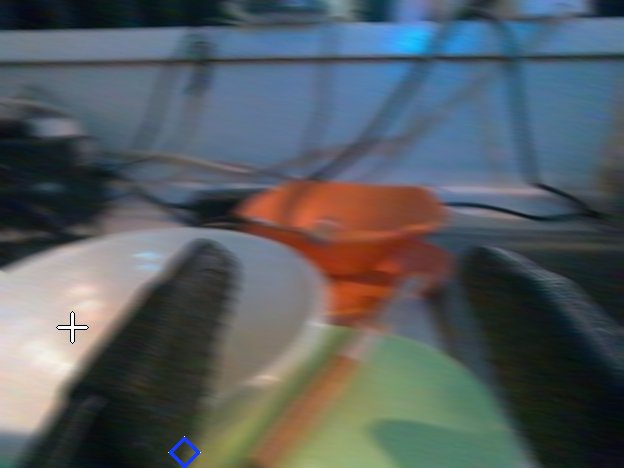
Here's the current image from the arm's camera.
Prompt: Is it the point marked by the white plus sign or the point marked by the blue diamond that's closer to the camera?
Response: The point marked by the blue diamond.

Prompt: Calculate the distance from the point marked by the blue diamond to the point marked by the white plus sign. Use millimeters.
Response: About 167mm.

